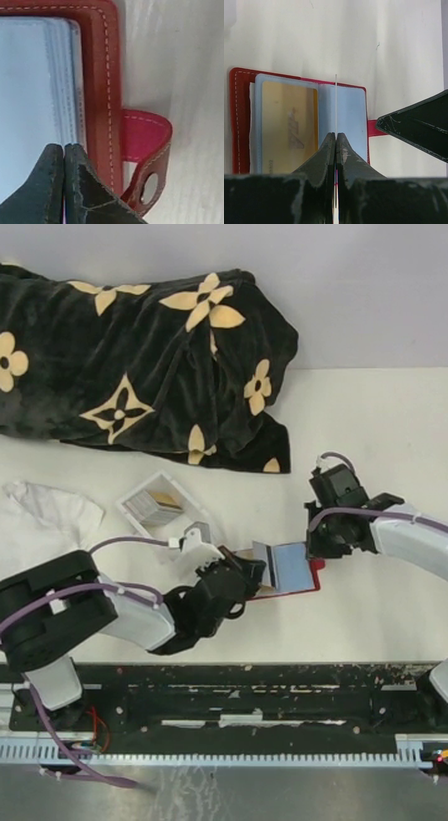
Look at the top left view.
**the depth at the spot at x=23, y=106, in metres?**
About 0.163 metres

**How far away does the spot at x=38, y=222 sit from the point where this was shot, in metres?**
About 0.084 metres

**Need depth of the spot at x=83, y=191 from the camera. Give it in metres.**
About 0.101 metres

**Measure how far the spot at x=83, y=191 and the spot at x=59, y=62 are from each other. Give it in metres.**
About 0.063 metres

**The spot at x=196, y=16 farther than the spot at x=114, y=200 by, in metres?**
About 0.054 metres

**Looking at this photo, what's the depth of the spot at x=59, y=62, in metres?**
About 0.153 metres

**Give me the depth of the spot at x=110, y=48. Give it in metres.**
About 0.157 metres

